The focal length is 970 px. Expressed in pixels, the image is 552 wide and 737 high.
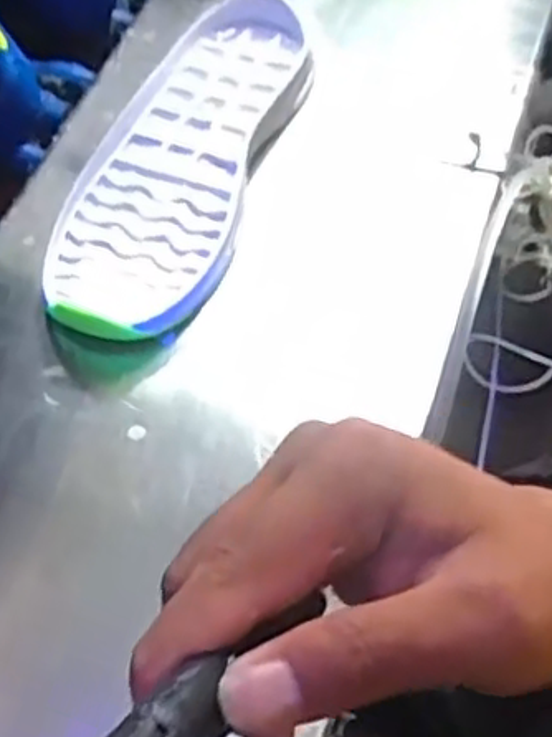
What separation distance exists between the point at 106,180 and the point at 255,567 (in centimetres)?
32.4

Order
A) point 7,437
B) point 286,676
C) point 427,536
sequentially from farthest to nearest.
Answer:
point 7,437
point 427,536
point 286,676

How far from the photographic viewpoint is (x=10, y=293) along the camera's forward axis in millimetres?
474

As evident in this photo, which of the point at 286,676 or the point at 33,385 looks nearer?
the point at 286,676

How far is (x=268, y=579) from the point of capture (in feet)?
0.755

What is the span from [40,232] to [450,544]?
32.8 cm

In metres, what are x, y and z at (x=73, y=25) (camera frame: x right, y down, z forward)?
(-0.144, -0.242, 0.689)

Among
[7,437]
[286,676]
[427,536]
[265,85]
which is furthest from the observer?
[265,85]

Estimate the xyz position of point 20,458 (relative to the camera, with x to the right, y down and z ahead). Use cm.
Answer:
(-11.4, 4.0, 42.3)

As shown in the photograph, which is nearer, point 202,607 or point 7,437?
point 202,607

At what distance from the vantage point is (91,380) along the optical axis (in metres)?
0.451

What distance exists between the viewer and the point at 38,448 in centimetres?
42.5

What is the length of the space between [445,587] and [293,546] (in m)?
0.036

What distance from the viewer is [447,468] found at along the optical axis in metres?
0.253

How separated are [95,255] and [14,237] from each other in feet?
0.172

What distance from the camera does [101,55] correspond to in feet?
2.260

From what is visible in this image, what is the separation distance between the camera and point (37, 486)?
1.371 ft

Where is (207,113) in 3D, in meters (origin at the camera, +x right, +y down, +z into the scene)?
(-0.038, -0.138, 0.534)

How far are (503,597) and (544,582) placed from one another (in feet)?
0.039

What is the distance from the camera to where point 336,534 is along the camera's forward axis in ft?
0.774

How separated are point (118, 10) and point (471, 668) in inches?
22.25

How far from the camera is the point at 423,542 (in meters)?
0.239

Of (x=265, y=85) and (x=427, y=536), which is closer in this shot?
(x=427, y=536)
